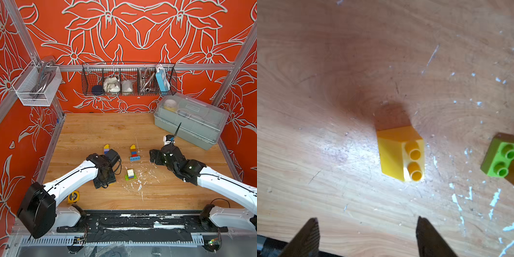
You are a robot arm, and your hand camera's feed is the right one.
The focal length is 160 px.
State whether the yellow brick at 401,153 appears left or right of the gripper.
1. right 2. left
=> 1
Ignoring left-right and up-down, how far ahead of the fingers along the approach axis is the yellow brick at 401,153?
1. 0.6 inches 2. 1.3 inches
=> 2
